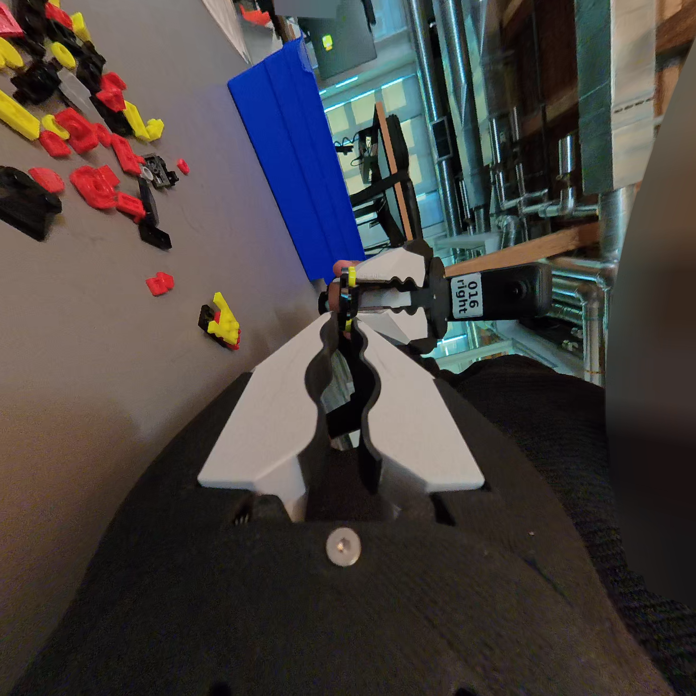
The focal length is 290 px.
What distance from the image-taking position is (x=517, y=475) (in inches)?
2.59

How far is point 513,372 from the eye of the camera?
34.4 centimetres

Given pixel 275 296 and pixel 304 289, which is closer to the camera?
pixel 275 296

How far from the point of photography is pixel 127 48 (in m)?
0.18

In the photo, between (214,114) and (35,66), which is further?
(214,114)

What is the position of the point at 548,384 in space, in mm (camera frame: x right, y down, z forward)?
(215, 40, 314)

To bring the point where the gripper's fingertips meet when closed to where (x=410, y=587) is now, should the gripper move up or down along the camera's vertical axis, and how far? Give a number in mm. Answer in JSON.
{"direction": "down", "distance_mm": 52}

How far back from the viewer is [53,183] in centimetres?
10.5

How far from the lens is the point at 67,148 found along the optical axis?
11.4cm

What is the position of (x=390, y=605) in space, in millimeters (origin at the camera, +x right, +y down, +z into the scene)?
(6, 38, 44)

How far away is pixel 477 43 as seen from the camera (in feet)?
12.04

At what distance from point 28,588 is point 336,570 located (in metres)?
0.09

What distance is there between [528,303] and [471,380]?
142 millimetres

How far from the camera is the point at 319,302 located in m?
0.32

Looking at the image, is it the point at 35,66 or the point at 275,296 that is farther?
the point at 275,296

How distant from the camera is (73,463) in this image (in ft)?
0.30

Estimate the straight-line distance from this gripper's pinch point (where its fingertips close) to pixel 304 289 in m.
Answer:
0.31

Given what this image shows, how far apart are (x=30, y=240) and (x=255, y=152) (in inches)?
14.67

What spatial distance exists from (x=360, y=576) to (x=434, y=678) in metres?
0.01

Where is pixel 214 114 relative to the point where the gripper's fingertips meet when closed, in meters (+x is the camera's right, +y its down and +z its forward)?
(-0.130, -0.214, 0.132)

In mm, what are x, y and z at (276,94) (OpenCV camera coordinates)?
(-86, -305, 351)

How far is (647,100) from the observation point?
6.255ft

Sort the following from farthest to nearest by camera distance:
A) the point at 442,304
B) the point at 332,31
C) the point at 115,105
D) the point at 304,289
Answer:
the point at 332,31 > the point at 304,289 > the point at 442,304 > the point at 115,105

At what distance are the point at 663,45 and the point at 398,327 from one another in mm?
3455

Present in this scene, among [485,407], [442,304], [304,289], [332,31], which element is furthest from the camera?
[332,31]

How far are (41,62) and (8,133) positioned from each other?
3.6cm

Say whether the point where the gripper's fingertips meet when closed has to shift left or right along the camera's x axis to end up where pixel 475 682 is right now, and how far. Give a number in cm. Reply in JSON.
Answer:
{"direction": "right", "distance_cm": 1.6}
